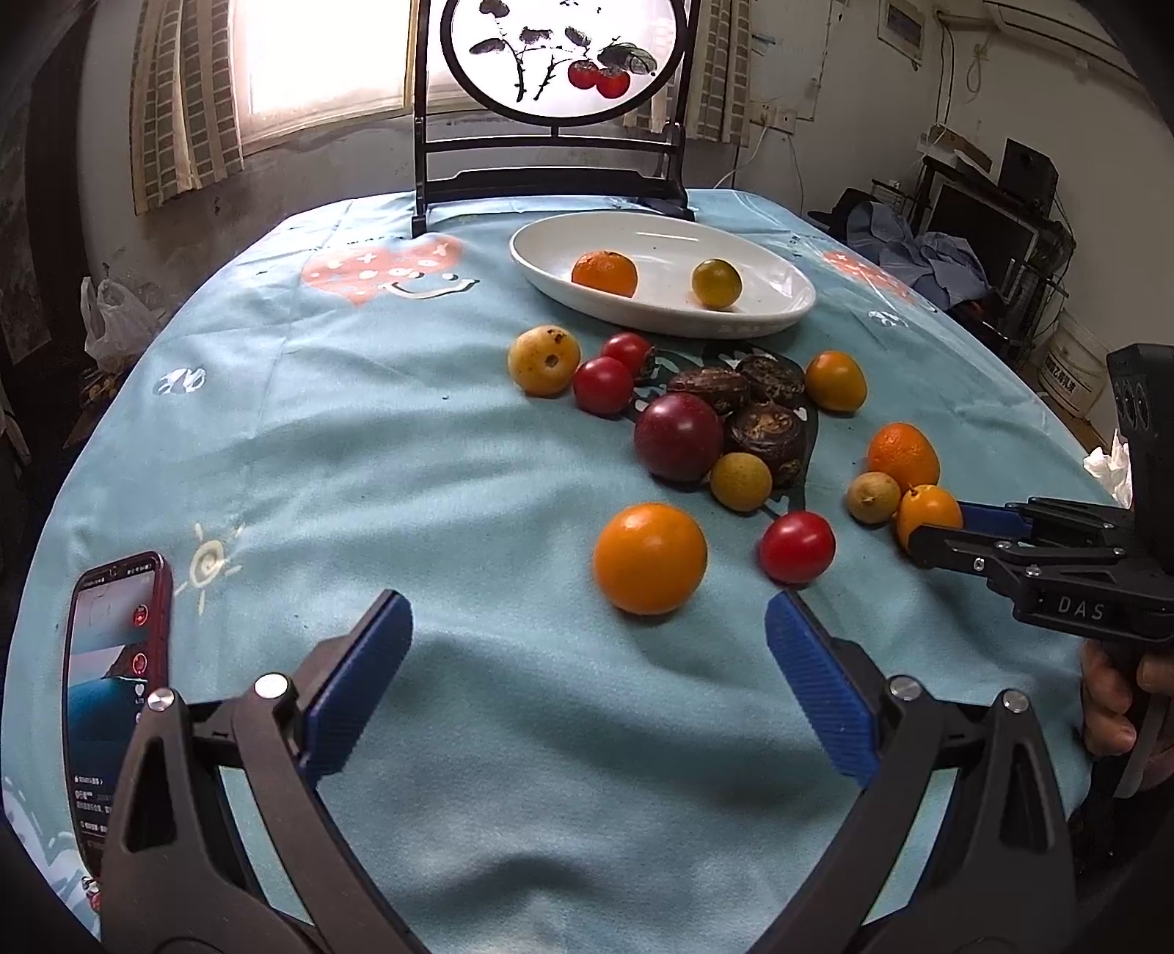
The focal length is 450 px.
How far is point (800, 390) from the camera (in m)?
0.240
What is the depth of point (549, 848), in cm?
9.3
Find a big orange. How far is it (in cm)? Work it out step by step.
Pixel: (650, 558)
Edge pixels: (593, 558), (706, 558)
Apparent size = 706 − 593 = 113 px
Physical size ≈ 3.7 cm
Depth = focal length × physical size ÷ apparent size = 450 × 3.7 ÷ 113 = 14.7 cm
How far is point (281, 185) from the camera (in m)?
0.794
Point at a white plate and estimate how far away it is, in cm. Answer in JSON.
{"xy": [666, 249], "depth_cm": 42.6}
